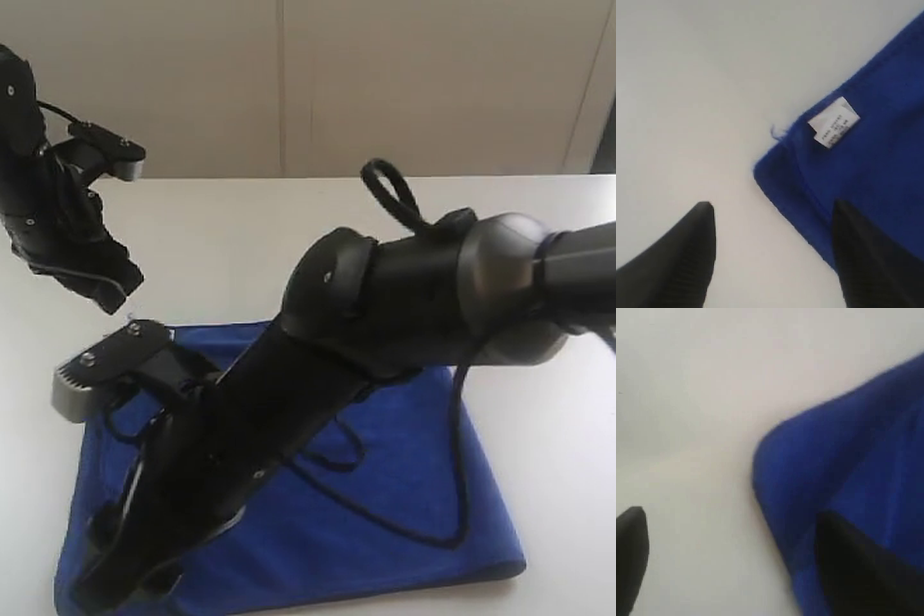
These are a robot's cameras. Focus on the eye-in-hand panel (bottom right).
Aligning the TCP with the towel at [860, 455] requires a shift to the right.
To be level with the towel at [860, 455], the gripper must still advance 0.066 m.
